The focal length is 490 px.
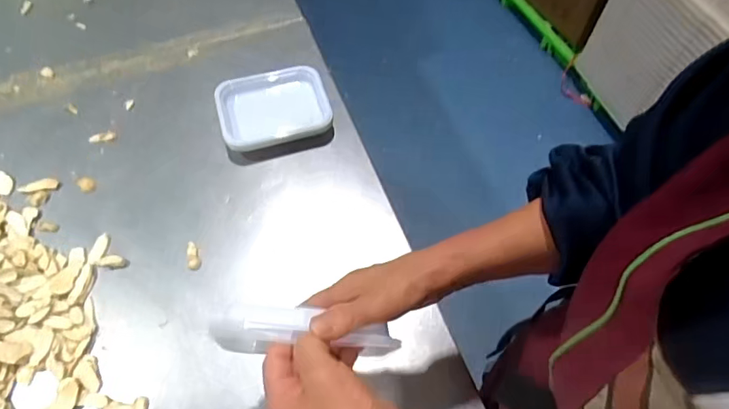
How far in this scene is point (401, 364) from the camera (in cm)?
53.8

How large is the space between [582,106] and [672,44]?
0.454 metres

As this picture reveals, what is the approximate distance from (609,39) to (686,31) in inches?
12.98

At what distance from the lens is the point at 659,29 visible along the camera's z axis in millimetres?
1219

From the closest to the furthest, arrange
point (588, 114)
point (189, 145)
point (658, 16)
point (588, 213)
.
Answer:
point (588, 213) < point (189, 145) < point (658, 16) < point (588, 114)

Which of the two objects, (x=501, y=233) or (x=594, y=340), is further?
(x=501, y=233)

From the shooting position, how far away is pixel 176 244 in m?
0.613

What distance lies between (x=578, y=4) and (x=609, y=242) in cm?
166.3

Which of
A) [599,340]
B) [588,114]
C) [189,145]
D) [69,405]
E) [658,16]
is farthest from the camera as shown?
[588,114]

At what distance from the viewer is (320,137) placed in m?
0.682

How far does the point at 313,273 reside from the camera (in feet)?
1.968

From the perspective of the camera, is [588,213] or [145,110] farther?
[145,110]

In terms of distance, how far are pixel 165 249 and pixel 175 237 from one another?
1.9cm

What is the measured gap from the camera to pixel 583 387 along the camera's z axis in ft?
0.802

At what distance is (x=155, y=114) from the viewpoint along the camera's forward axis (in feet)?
2.344

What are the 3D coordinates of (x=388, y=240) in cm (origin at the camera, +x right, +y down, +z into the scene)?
(2.9, 4.4, 60.6)

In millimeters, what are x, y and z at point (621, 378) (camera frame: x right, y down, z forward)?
(115, 78, 218)

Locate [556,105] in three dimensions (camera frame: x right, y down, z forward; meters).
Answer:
(0.650, -0.335, 1.665)

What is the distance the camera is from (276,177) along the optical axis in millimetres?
657

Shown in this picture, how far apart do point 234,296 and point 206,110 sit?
28.9 centimetres

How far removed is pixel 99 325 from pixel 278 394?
0.331 metres

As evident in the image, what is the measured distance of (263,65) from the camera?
2.532ft

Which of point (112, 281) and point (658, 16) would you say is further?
point (658, 16)
